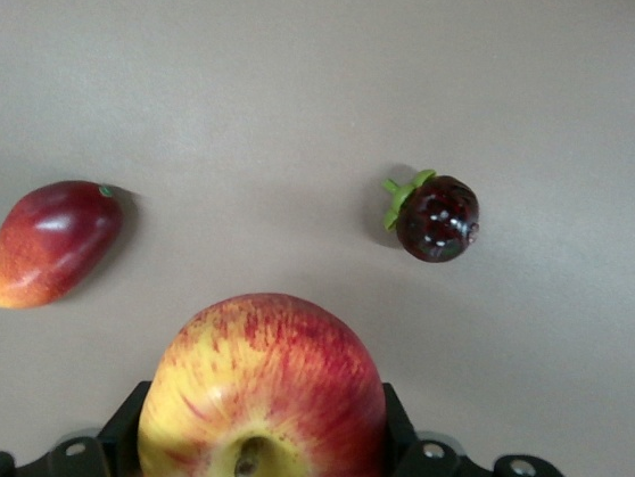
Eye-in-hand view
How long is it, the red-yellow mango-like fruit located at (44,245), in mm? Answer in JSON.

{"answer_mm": 110}

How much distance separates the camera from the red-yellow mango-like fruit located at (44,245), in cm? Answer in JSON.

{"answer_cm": 29.3}

